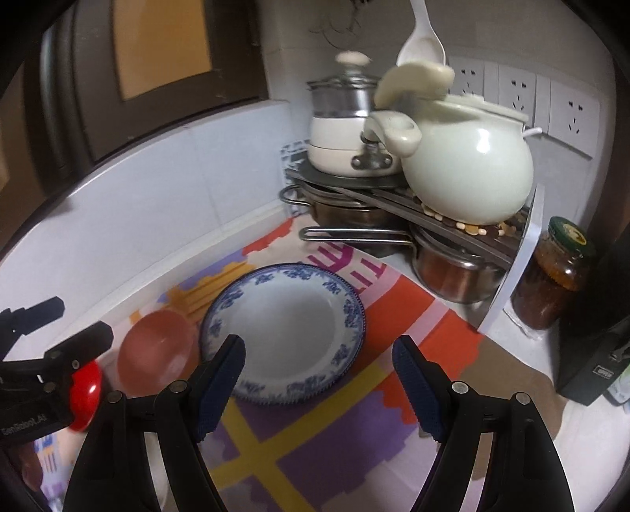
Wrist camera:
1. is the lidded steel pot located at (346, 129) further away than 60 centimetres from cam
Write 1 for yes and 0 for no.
0
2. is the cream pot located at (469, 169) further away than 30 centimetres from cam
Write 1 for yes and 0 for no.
0
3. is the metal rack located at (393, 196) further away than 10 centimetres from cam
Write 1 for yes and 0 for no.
1
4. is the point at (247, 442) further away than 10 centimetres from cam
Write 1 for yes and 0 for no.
1
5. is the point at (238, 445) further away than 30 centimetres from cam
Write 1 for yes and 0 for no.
0
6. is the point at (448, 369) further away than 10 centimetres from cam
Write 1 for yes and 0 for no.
1
